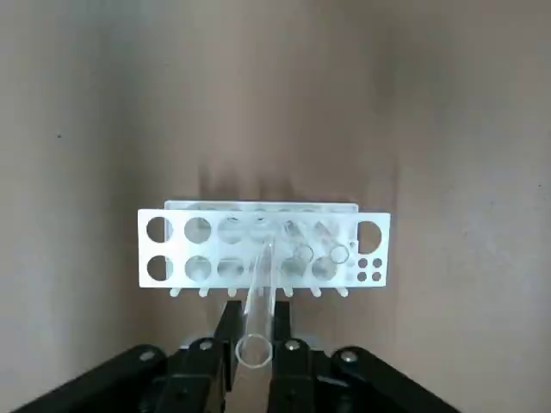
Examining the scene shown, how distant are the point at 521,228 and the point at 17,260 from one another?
23.56 inches

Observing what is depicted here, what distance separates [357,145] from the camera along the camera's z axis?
0.39 meters

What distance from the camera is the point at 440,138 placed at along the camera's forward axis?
39.1cm

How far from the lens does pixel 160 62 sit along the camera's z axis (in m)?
0.36

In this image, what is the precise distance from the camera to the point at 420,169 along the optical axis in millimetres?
394

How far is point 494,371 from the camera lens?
436mm

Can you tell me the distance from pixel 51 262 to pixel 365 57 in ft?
1.39

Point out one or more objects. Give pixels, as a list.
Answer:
- clear test tube [259, 301]

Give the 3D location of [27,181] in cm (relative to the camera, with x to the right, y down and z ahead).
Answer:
(-27.3, -3.2, 36.2)

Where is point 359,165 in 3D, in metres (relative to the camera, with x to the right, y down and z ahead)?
(0.096, -0.053, 0.388)

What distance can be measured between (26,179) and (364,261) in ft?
1.21

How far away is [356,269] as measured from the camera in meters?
0.30

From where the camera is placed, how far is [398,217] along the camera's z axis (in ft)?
1.31

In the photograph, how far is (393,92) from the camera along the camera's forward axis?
1.249 ft

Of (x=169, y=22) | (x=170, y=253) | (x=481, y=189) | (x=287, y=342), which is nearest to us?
(x=287, y=342)

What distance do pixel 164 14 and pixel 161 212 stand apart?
0.22 metres

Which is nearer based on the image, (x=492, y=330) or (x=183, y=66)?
(x=183, y=66)

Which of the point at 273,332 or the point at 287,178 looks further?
the point at 287,178
